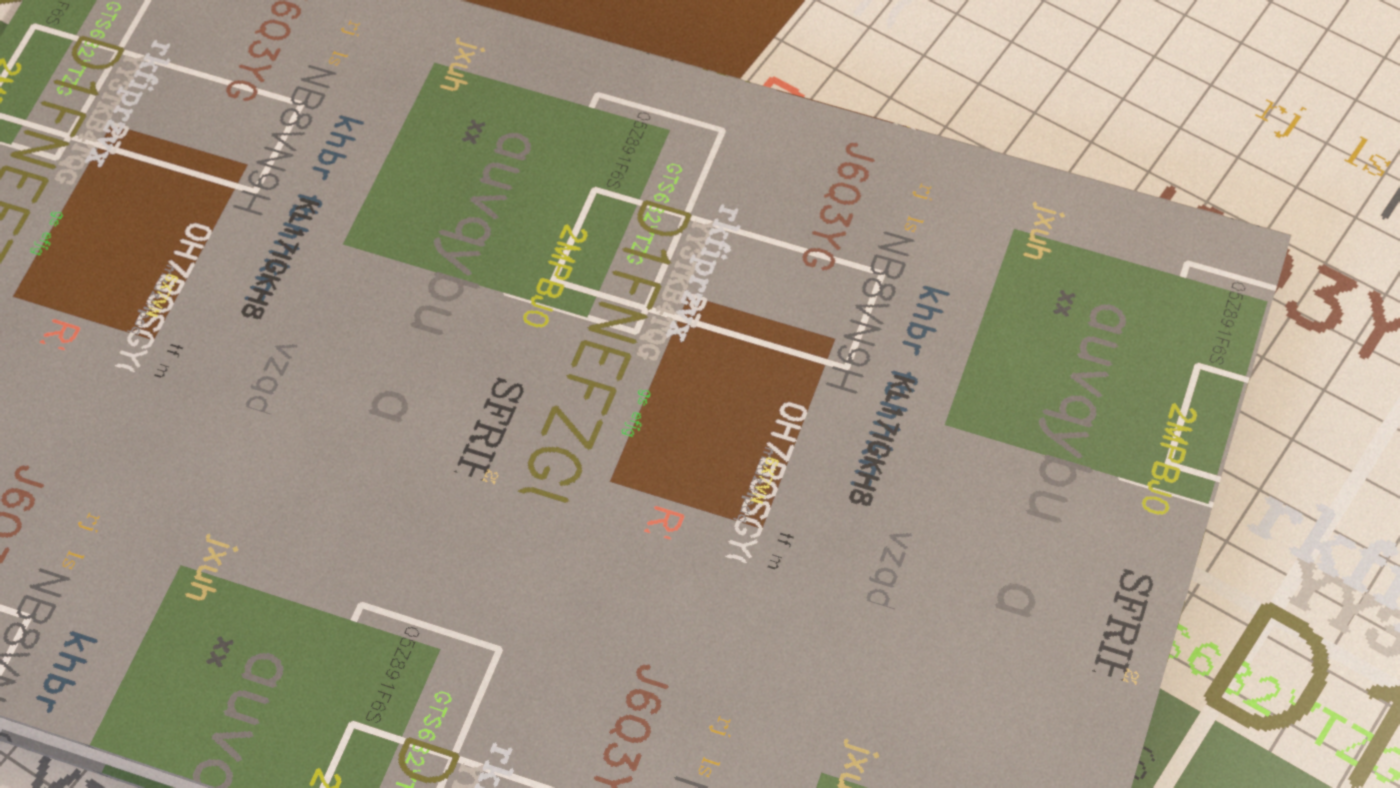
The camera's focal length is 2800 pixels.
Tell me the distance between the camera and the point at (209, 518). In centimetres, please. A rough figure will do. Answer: The camera is 43 centimetres from the point at (209, 518).
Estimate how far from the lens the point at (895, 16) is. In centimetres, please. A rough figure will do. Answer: About 49 centimetres from the camera.
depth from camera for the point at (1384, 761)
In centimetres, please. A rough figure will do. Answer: Looks like 42 centimetres.
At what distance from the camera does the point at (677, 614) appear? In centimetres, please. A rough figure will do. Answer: About 42 centimetres from the camera.
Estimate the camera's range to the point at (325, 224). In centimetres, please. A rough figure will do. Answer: That's 45 centimetres.
